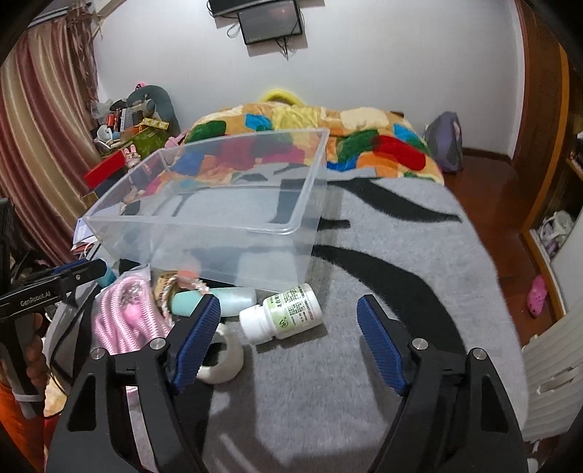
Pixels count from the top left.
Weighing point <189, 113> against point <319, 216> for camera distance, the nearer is point <319, 216>.
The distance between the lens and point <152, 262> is 8.1 inches.
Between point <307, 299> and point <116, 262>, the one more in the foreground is point <307, 299>.
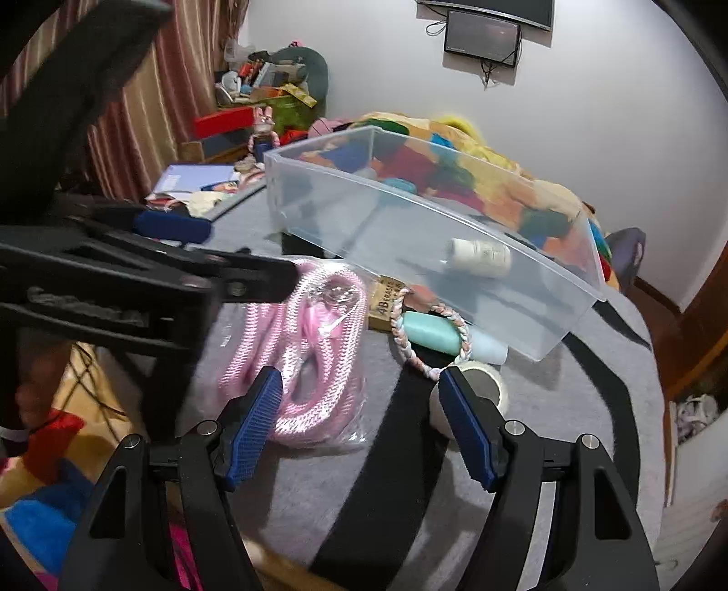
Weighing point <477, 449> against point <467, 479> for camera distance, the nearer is point <477, 449>.
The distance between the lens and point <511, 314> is 6.2 inches.
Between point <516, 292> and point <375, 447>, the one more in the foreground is point <375, 447>.
